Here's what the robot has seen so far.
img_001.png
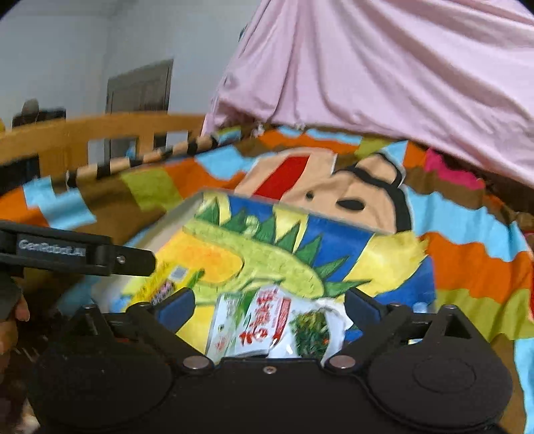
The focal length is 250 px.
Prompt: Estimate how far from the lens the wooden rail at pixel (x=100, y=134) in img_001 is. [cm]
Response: 42 cm

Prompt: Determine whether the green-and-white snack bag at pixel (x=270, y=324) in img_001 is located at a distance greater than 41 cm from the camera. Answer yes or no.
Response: No

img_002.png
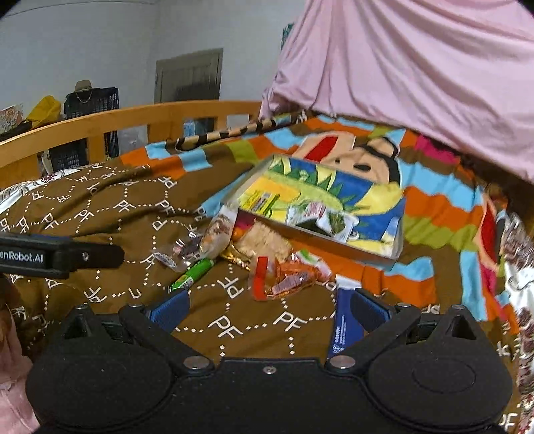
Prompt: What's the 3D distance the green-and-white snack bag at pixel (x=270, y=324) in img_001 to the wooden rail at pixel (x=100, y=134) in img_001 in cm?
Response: 52 cm

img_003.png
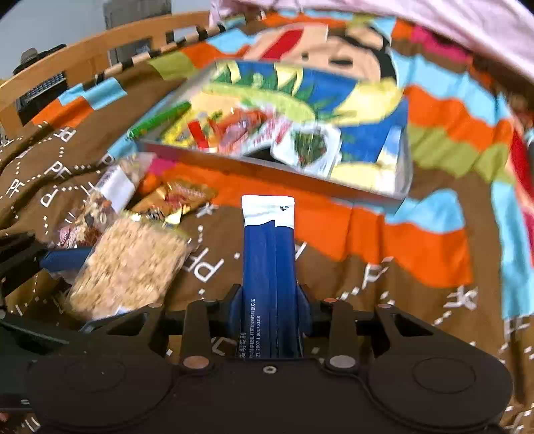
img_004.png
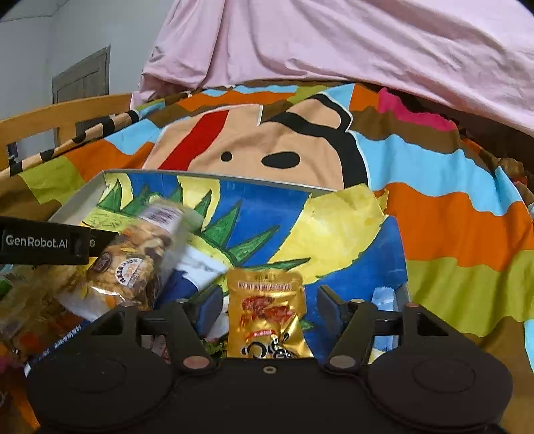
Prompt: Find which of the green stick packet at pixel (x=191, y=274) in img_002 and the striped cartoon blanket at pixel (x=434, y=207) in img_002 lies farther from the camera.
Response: The striped cartoon blanket

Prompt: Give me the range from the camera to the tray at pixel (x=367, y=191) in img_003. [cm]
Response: 23 cm

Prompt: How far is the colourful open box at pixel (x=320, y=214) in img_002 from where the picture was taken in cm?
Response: 45 cm

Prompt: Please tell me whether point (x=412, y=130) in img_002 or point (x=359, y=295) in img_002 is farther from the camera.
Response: Point (x=412, y=130) in img_002

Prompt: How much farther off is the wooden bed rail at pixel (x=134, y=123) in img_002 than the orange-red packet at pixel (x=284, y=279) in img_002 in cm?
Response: 22 cm

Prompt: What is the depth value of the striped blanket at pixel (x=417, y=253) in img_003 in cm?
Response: 20 cm

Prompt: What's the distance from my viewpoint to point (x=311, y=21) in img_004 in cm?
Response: 42 cm

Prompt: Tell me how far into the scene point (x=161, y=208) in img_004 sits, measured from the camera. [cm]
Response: 19 cm

